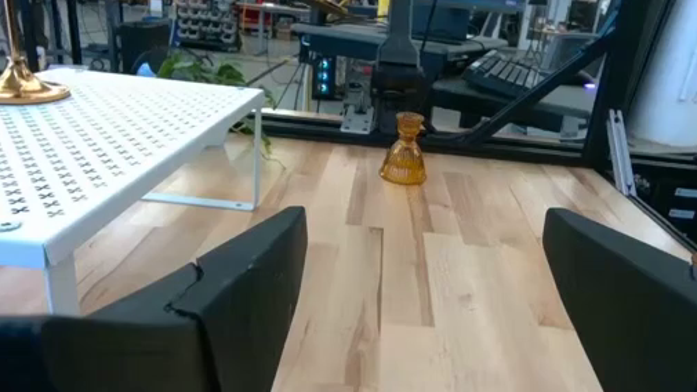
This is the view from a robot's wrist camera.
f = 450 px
| the tall holder at (17, 89) horizontal offset from tool tip | left: 33.5 cm |
| the tall holder at (17, 89) depth from viewpoint | 38.7 cm |
